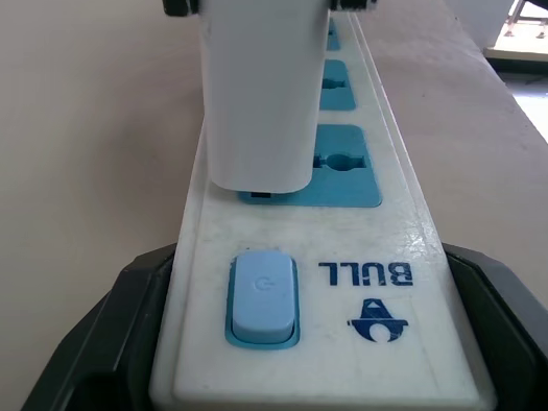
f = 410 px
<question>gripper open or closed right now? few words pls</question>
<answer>Open, fingers apart</answer>
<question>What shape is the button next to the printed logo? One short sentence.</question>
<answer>It's a rectangle with rounded corners.</answer>
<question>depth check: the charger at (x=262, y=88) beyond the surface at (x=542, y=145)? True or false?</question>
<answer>False</answer>
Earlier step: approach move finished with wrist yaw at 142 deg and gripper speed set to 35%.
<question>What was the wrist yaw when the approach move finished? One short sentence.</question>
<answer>The wrist yaw was 142 deg.</answer>
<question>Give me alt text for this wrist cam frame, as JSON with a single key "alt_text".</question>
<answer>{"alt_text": "Close-up of a white power strip with blue sockets and a white plug-in device, seen between black gripper fingers"}</answer>
